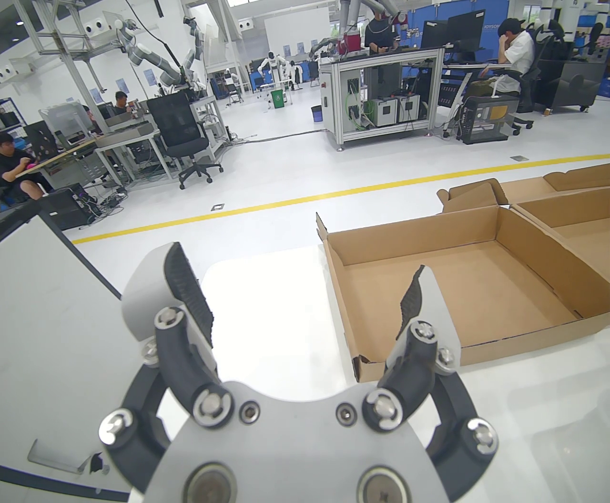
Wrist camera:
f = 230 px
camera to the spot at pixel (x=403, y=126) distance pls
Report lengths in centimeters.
276.7 centimeters.

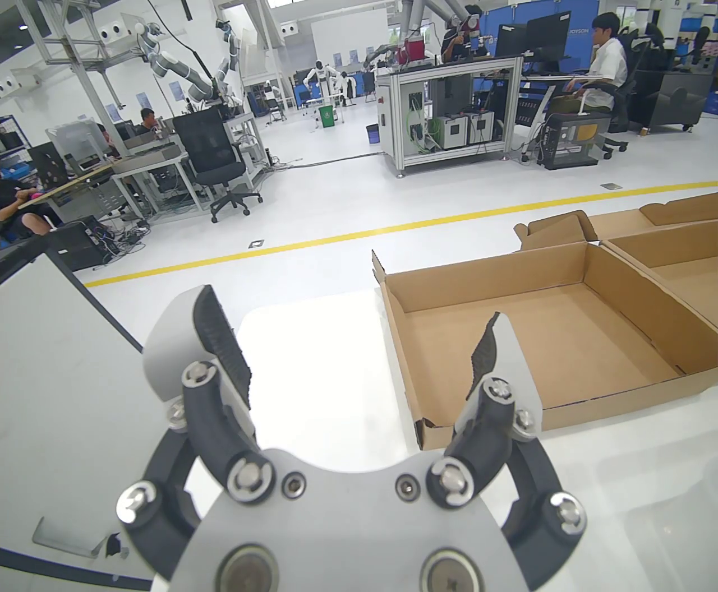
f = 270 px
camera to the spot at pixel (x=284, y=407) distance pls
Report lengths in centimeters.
34.2 centimeters.

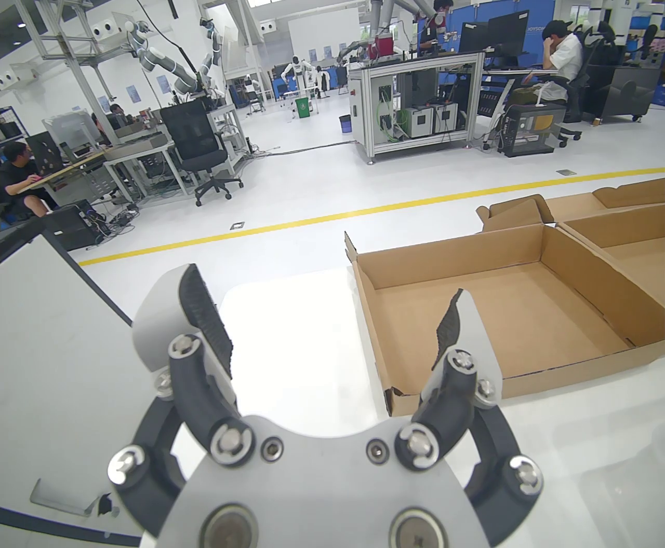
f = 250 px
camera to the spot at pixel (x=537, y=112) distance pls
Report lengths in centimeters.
228.3 centimeters.

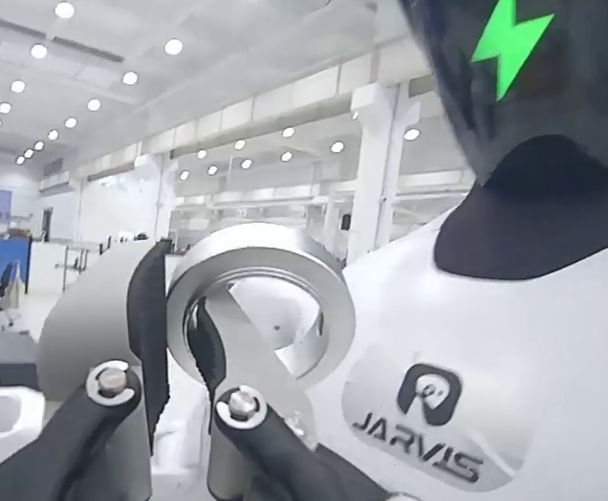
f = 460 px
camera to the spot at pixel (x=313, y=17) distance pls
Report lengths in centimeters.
589.9 centimeters.

